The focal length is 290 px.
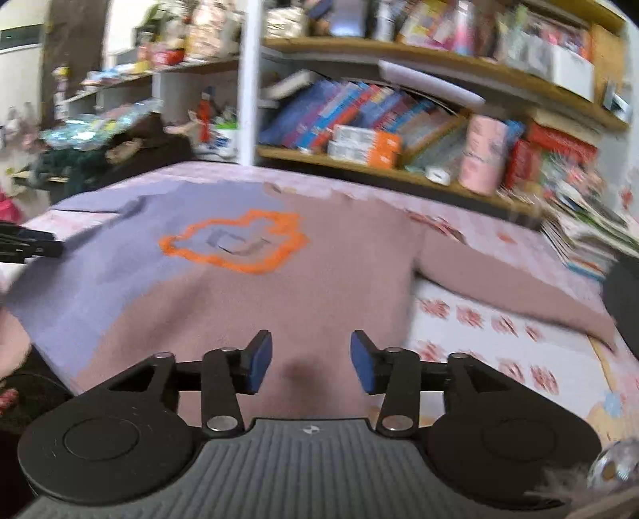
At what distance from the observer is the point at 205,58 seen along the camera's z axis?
643mm

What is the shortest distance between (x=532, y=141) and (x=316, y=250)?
635 millimetres

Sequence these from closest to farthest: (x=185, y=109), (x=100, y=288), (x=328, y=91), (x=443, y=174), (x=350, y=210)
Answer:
(x=100, y=288), (x=350, y=210), (x=443, y=174), (x=328, y=91), (x=185, y=109)

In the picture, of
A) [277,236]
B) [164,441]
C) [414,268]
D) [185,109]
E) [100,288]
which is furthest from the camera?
[185,109]

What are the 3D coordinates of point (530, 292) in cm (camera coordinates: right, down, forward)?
(27.1, 3.3, 29.0)

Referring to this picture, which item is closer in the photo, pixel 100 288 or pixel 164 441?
pixel 164 441

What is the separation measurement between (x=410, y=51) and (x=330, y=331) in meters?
0.599

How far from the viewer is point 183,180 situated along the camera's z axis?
0.580 meters

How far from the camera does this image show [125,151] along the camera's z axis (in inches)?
24.55

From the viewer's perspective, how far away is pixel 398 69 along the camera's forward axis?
1.544 feet

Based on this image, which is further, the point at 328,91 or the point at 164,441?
the point at 328,91

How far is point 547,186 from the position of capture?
519 millimetres

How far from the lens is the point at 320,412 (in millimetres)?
157

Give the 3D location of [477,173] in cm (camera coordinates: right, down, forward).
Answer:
(35.4, -19.4, 53.3)

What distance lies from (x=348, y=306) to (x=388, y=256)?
101mm

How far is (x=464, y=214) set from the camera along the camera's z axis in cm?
52.5

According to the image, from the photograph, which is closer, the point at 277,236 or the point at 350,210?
the point at 277,236

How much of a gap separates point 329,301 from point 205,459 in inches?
7.99

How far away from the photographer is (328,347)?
7.88 inches

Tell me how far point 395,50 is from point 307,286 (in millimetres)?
567

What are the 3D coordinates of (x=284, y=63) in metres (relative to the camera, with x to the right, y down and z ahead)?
(-0.068, -0.583, 0.717)

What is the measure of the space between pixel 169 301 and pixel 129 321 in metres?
0.038

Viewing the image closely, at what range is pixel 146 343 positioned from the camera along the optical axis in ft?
0.597
